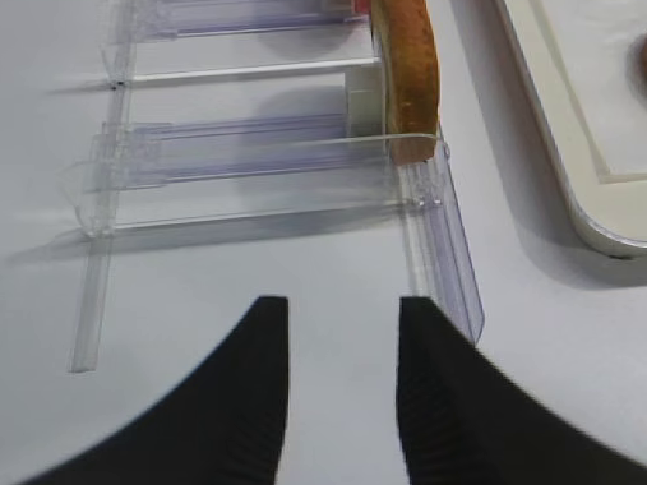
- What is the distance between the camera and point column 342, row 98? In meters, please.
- 0.404 m
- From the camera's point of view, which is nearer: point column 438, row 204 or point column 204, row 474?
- Point column 204, row 474
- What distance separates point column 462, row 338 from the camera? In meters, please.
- 0.100 m
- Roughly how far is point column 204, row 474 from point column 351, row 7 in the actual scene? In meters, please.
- 0.410 m
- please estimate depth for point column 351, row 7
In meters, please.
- 0.427 m
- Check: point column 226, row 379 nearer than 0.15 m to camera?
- Yes
